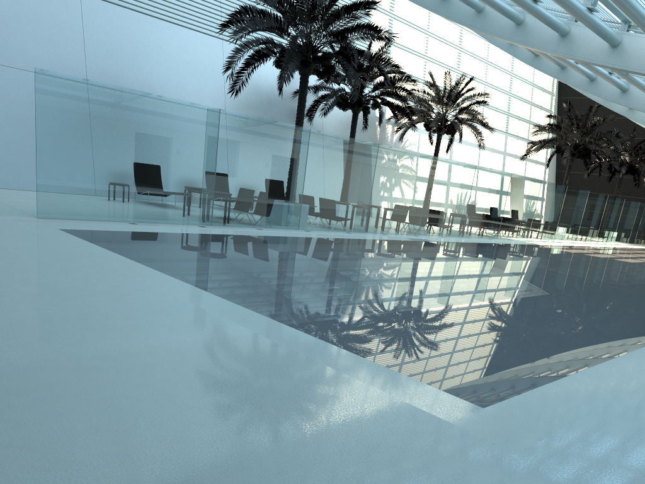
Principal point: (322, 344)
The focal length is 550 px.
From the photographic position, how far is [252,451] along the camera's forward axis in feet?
9.81

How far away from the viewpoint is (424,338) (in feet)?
19.5

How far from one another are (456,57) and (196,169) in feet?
76.9

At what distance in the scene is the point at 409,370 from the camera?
483cm

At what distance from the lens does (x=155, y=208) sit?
39.8 ft

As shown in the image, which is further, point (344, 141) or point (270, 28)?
point (344, 141)

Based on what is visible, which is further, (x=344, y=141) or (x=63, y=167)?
(x=344, y=141)

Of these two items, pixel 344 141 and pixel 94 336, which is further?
pixel 344 141

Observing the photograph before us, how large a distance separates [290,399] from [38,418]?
5.00 feet

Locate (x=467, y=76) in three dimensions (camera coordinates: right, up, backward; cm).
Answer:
(819, 1509, -3097)

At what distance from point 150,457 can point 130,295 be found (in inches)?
136

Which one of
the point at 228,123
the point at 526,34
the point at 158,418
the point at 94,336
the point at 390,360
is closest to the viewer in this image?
the point at 158,418

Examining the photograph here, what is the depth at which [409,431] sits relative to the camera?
351 centimetres

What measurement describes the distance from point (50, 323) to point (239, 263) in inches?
181

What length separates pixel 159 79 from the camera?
1812 centimetres

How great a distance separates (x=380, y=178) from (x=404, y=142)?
38.8 ft

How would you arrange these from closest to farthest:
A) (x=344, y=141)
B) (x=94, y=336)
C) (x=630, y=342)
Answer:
(x=94, y=336), (x=630, y=342), (x=344, y=141)

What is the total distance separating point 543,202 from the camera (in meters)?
25.1

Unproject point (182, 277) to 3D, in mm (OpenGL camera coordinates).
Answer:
(-1859, 888, -7318)

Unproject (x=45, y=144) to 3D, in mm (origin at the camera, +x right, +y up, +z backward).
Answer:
(-5176, 3734, -10245)

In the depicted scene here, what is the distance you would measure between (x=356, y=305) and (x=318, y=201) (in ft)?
29.7

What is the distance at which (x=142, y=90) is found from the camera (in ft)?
58.3

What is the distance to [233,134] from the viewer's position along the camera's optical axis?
509 inches
